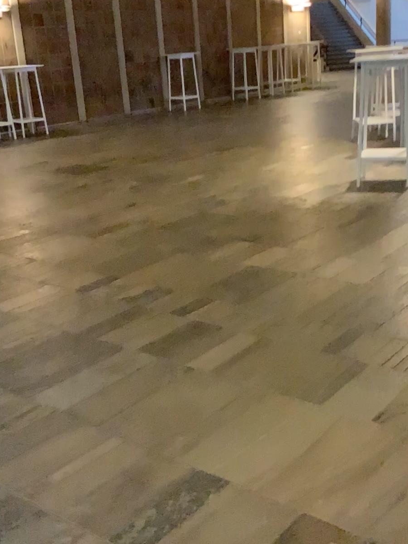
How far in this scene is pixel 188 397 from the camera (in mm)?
3118

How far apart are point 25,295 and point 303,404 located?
2.12 m

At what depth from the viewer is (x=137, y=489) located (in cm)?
250

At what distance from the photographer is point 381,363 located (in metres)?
3.28

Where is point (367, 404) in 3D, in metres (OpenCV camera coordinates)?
(0.67, 0.54, 2.94)

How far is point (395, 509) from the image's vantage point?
2.29 meters

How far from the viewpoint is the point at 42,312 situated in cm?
417

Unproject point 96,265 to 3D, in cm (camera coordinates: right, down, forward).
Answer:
(-72, -5, 491)

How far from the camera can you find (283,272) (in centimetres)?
459

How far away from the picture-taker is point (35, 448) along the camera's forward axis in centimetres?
280

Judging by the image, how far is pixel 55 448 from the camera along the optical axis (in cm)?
279

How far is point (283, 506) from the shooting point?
236 cm

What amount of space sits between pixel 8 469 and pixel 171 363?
0.99 metres

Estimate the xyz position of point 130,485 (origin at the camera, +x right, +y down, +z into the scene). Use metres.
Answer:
(-0.25, 0.73, 2.52)
